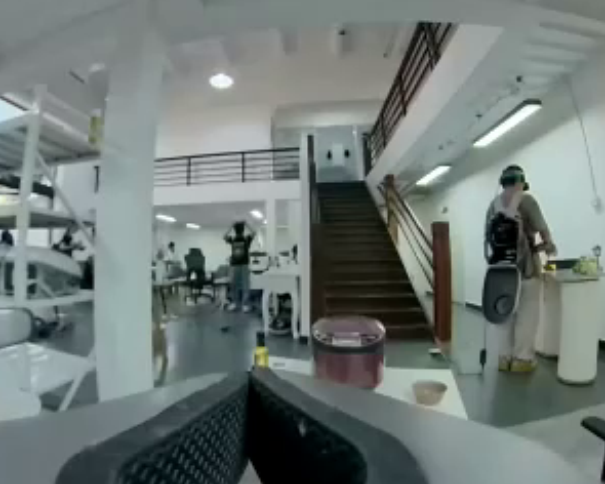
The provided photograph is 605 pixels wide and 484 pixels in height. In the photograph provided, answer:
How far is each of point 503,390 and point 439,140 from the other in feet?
10.440

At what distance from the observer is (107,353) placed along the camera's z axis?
137.0cm

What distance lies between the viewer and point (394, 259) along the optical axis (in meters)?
4.575

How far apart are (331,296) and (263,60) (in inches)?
264.63

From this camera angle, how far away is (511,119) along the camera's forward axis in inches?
106.87

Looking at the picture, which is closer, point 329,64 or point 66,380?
point 66,380

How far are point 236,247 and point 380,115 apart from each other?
3776 millimetres

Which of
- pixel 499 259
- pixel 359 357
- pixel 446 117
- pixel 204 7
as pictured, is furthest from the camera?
pixel 446 117

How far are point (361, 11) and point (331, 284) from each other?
3.248 m

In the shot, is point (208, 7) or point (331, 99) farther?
point (331, 99)

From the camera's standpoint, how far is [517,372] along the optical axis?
86.67 inches

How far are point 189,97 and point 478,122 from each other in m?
7.071

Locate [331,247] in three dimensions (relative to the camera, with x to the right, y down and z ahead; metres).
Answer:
(0.464, 0.084, 4.998)

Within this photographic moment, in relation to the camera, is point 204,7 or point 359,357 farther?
point 204,7

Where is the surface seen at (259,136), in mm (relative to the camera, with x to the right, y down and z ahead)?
(-1086, -2774, 7746)

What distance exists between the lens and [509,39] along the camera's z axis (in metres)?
1.732

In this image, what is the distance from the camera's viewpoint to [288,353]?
296.0 centimetres

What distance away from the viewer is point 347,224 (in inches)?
219.94

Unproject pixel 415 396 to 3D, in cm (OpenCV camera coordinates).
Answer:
(38.5, 51.7, 98.0)

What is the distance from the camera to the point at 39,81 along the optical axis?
1.707 metres

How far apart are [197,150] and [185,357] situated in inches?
246.24

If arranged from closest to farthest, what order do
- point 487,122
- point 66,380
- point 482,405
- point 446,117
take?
point 66,380
point 482,405
point 446,117
point 487,122

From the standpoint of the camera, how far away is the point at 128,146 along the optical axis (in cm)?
143.0
